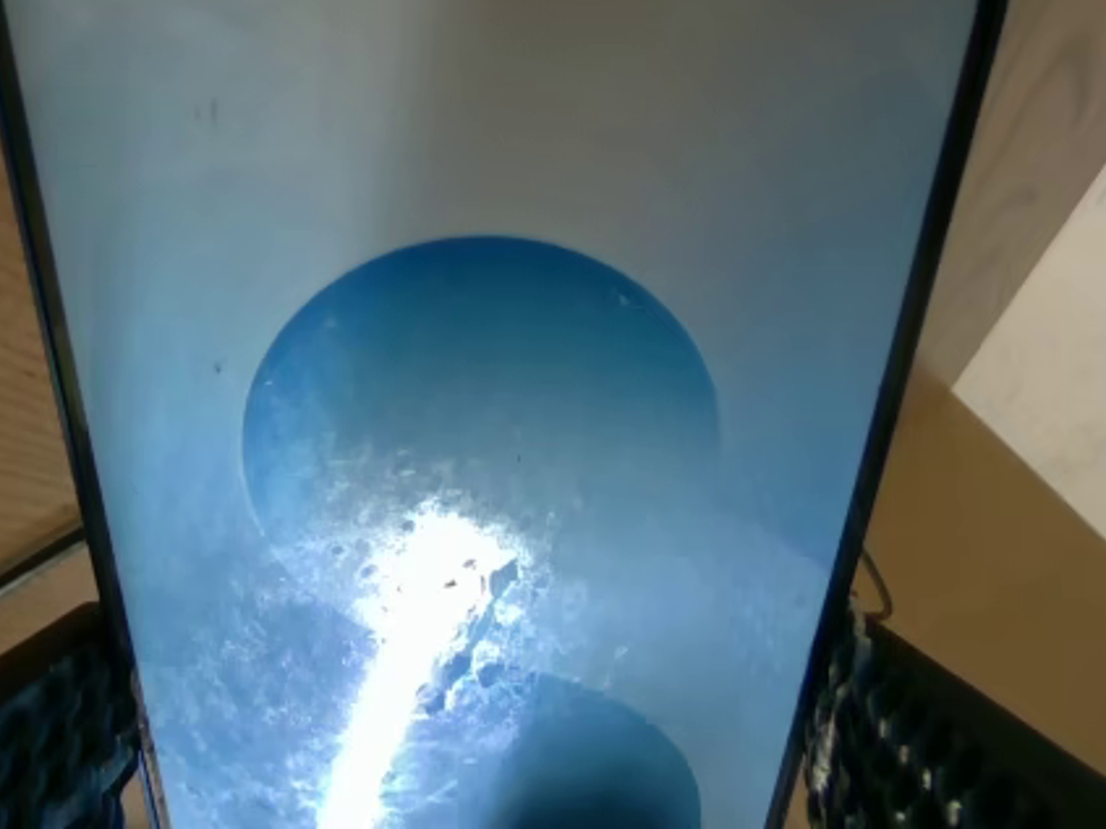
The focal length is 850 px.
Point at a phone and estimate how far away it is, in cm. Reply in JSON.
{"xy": [487, 160], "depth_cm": 7.0}
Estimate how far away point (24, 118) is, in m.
0.068
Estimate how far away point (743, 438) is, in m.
0.079
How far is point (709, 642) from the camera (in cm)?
8.8
